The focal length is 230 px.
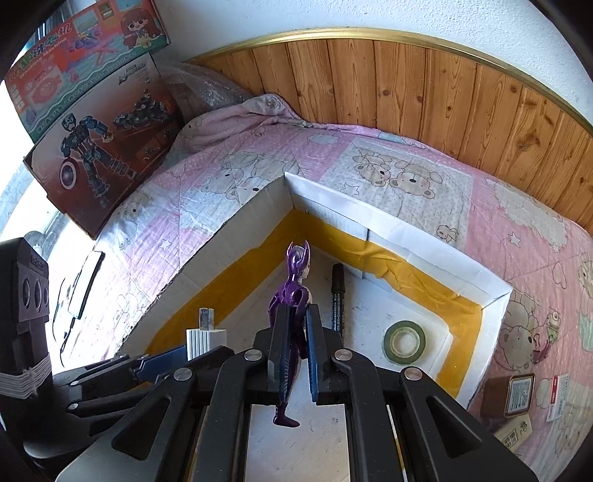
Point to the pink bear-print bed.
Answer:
(500, 207)

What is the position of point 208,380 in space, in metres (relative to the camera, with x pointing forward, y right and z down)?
(0.069, -0.032, 0.047)

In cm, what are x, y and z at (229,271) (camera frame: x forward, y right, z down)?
(21.0, -6.3, 1.9)

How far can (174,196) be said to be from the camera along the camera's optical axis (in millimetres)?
429

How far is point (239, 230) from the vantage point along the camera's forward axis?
196 mm

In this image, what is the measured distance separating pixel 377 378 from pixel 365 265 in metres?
0.173

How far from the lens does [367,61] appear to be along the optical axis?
0.290 m

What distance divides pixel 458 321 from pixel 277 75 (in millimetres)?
552

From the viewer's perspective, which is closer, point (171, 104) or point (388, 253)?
point (388, 253)

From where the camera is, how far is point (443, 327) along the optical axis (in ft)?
0.656

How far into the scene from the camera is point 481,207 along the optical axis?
0.913ft

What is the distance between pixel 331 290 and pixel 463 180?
0.312 m

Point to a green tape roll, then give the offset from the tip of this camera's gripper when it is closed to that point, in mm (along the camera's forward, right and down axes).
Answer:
(404,339), offset (80, 113, 57)

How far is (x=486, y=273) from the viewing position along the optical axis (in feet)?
0.389

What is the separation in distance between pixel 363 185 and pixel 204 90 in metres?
0.462

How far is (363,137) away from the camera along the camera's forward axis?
415 millimetres

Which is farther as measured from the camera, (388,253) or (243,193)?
(243,193)

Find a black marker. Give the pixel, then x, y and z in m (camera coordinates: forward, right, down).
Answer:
(337, 297), at (0.240, 0.045, 0.049)

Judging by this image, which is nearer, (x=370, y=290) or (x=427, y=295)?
(x=427, y=295)

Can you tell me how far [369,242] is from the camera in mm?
196
